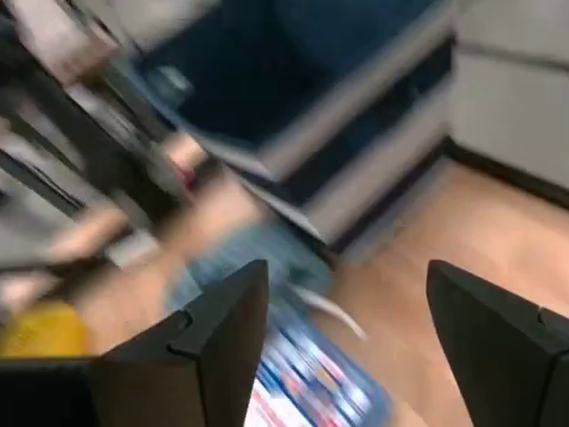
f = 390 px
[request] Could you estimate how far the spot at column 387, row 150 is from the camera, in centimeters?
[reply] 41.2 cm.
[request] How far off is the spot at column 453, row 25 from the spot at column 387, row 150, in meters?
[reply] 0.137 m.
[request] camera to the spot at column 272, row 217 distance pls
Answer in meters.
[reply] 0.544 m.
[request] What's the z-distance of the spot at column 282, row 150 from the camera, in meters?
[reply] 0.322 m.
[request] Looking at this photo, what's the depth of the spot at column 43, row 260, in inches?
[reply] 26.9 in.
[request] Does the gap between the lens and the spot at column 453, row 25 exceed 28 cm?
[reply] Yep.
